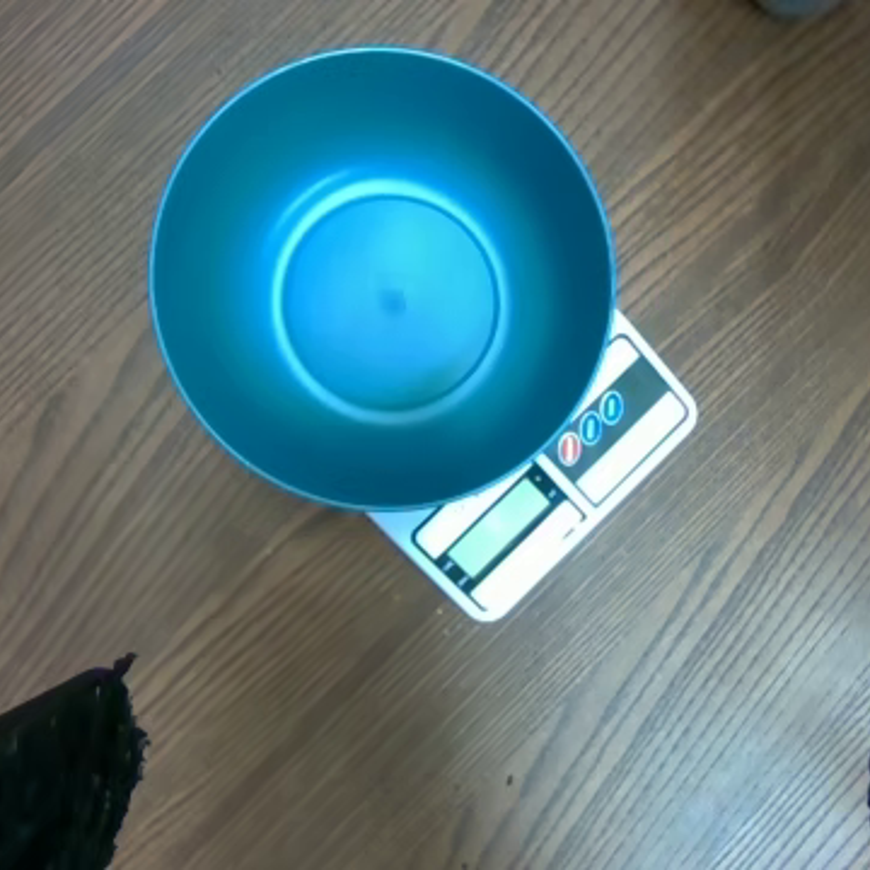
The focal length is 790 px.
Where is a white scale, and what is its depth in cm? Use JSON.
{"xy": [557, 472], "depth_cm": 37.9}
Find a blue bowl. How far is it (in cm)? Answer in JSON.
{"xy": [380, 279], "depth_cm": 34.3}
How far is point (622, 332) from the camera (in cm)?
37.8
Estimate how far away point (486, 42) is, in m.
0.386
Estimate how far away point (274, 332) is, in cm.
33.3
